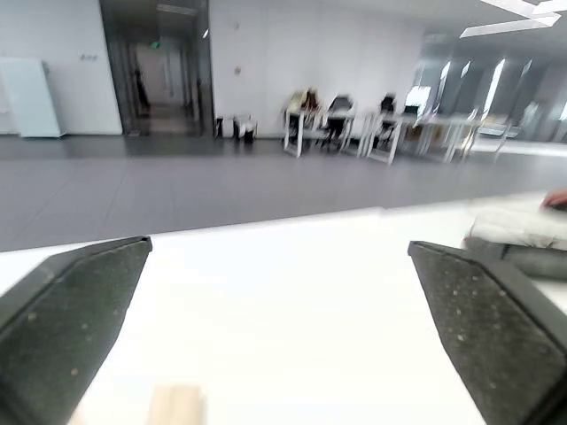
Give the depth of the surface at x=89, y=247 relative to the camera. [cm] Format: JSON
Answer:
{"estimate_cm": 7.8}
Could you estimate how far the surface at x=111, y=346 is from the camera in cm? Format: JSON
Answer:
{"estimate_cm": 8.2}
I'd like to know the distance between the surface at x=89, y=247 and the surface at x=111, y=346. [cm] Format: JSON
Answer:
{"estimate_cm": 3.1}
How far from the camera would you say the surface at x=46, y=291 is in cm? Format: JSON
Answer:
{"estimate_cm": 6.1}
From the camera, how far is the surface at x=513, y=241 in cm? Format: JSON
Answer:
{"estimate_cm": 43.6}
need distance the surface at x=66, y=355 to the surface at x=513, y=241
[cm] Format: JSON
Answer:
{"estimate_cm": 56.6}
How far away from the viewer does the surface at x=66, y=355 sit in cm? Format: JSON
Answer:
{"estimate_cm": 6.5}
